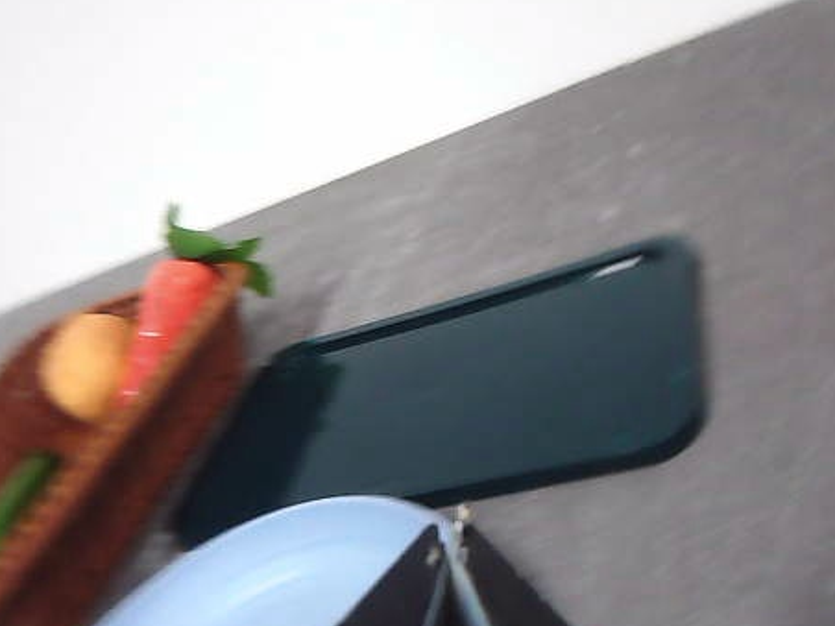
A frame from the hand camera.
Prompt: How far must I translate sideways so my jaws align with the blue plate seen at (250, 610), in centimetres? Positive means left.
Response: +8.3

Prompt: wrist cam says up or down from the tool axis for the blue plate seen at (250, 610)?
Response: down

Prompt: how far in front of the tool tip is the blue plate seen at (250, 610), along the approach
[centimetres]
Response: 18.4

